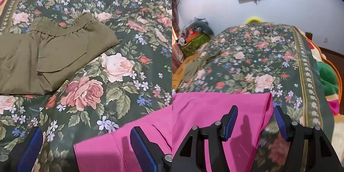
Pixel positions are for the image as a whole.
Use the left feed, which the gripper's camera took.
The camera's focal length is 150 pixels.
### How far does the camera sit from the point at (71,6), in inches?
16.8 in

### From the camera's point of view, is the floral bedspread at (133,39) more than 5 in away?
yes

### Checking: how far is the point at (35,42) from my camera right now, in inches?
12.7 in

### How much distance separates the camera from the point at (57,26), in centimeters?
35.7 cm

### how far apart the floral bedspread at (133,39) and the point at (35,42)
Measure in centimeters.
22.1 cm

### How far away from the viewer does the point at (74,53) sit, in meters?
0.289 m

